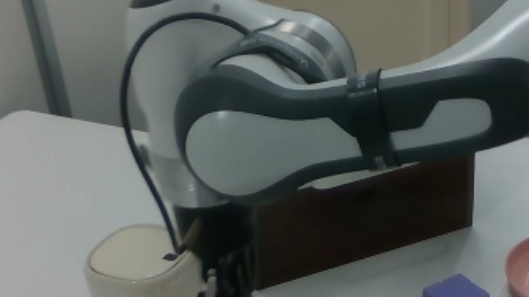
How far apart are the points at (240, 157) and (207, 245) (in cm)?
19.6
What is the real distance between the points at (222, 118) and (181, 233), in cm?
21.4
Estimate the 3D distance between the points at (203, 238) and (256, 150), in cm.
19.8
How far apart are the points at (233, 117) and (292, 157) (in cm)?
4.8
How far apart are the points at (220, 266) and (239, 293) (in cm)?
4.5
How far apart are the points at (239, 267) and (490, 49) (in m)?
0.344
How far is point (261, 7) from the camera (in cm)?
72.5
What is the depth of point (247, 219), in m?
0.827
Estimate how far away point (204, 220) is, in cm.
81.0
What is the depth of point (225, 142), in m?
0.637
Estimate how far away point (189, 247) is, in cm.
83.1
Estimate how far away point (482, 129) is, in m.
0.609
